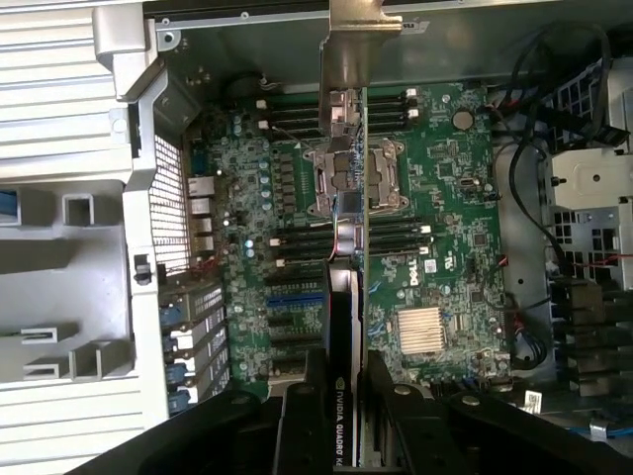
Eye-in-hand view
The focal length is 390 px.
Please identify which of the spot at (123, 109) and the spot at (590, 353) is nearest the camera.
the spot at (123, 109)
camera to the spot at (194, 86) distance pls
31.9 cm
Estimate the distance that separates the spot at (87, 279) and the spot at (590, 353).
48.2 cm
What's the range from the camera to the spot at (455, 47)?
32.4 cm
